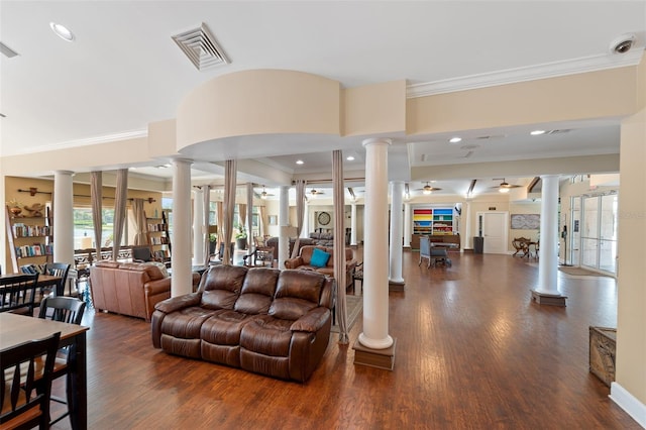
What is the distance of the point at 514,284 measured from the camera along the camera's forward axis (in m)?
6.63

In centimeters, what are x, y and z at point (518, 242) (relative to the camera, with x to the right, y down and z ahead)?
(908, 129, 1180)

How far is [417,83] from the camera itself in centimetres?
266

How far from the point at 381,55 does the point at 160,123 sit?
11.0 ft

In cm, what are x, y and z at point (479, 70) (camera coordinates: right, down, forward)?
(152, -140, 246)

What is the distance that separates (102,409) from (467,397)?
3326 millimetres

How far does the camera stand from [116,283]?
4.26 m

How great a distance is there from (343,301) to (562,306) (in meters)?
4.65

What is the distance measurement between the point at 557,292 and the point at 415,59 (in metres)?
5.56

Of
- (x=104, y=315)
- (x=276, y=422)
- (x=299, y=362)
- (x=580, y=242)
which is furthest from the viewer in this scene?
(x=580, y=242)

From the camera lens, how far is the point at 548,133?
13.1ft

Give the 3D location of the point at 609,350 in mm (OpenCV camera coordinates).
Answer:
(2952, 1401, 2621)

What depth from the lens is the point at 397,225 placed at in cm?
605

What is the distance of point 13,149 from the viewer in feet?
17.8

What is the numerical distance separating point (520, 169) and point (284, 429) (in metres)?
6.32

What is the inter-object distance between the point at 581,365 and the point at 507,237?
36.2ft

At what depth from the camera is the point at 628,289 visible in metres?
2.28

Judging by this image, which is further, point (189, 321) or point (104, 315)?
point (104, 315)

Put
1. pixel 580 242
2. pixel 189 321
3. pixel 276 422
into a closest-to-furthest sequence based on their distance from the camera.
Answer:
pixel 276 422, pixel 189 321, pixel 580 242

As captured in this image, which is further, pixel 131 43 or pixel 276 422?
pixel 131 43

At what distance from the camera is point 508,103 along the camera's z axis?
2490 mm

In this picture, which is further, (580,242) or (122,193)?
(580,242)

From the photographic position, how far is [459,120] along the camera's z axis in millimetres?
2605
